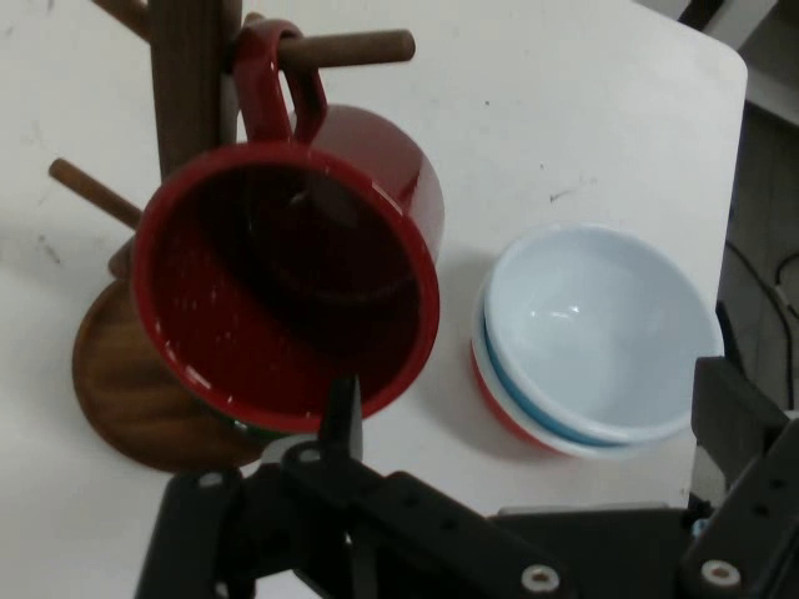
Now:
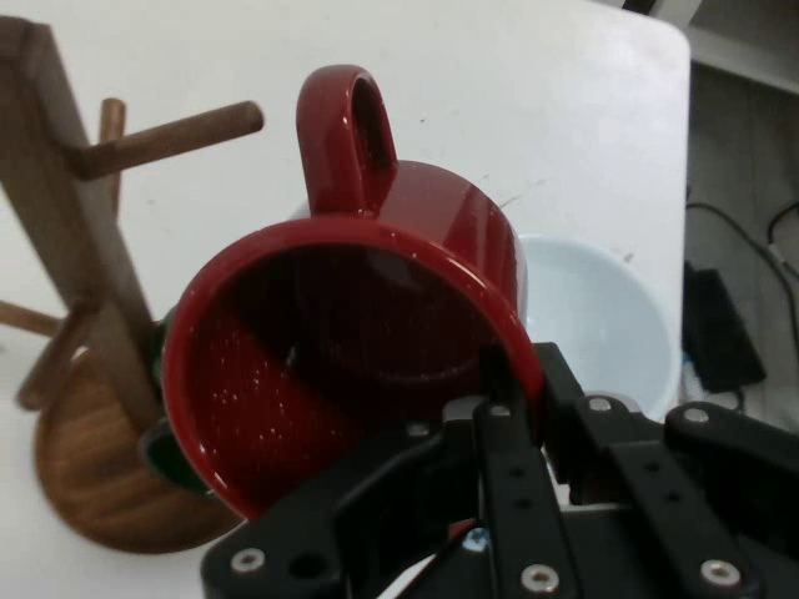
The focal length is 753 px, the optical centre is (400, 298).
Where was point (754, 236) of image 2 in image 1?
[763, 275]
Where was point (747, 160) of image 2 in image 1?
[766, 200]
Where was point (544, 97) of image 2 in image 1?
[604, 97]
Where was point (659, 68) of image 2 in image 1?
[717, 87]
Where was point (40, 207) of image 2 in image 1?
[181, 91]
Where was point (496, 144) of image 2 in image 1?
[552, 134]
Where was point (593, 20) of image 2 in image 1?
[659, 31]
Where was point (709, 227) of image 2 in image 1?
hidden
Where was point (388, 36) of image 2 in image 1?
[461, 13]
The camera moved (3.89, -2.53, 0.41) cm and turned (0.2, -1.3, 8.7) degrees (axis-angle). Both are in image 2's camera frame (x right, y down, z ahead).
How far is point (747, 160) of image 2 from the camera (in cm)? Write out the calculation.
Match in image 1: (766, 200)
Lens distortion: small
Without the rotation = (766, 200) rotated by (-0.2, 1.3, -8.7) degrees = (768, 145)
Shift in x = 768 − 747 = 21 px
Pixels from centre = 768 − 400 = 368 px
Depth = (focal length × move right − pixels from centre × move ahead) / shift = (753 × 3.89 − 368 × 0.41) / 21 = (2929.17 − 150.88) / 21 = 2778.29 / 21 = 132.3 cm
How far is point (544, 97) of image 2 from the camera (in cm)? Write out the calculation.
Match in image 1: (604, 97)
Lens distortion: small
Without the rotation = (604, 97) rotated by (-0.2, 1.3, -8.7) degrees = (589, 69)
Shift in x = 589 − 544 = 45 px
Pixels from centre = 589 − 400 = 189 px
Depth = (focal length × move right − pixels from centre × move ahead) / shift = (753 × 3.89 − 189 × 0.41) / 45 = (2929.17 − 77.49) / 45 = 2851.68 / 45 = 63.4 cm
